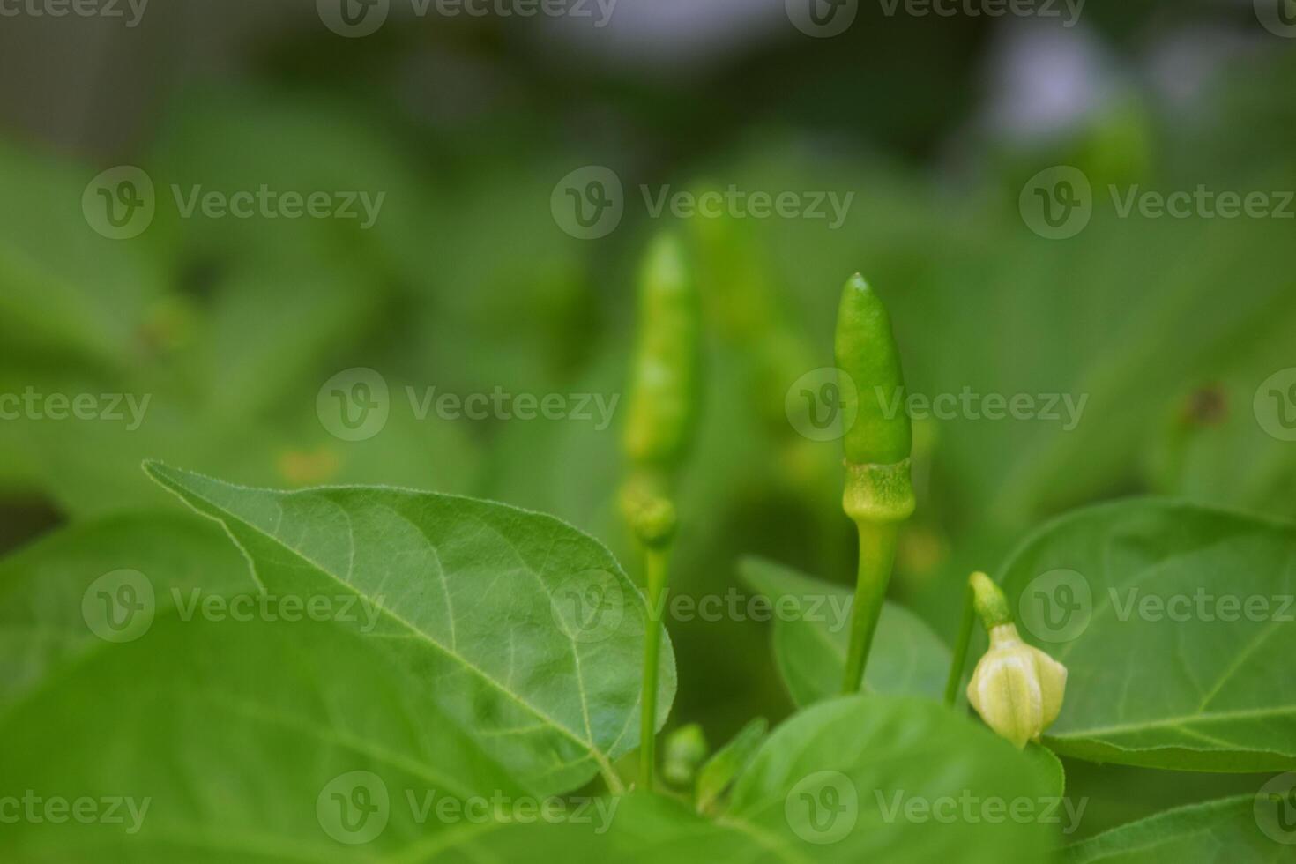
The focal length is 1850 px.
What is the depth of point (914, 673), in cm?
15.9
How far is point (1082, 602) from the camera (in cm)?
15.9
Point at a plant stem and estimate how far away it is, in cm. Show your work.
Pixel: (652, 661)
Edges: (644, 788), (658, 549)
Size in the image = sqrt((658 - 644)^2 + (788 - 549)^2) = 239 px
True size ≈ 1.8 cm
Depth = focal length * true size / size in the image = 1850 * 1.8 / 239 = 13.9 cm
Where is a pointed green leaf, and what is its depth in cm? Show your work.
Pixel: (465, 610)
Edges: (151, 463), (664, 719)
Size in the image = sqrt((664 - 151)^2 + (719 - 463)^2) = 573 px
True size ≈ 4.5 cm
Depth = focal length * true size / size in the image = 1850 * 4.5 / 573 = 14.5 cm
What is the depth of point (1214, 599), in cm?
15.6
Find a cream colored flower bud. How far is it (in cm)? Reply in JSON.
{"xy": [1016, 687], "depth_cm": 14.4}
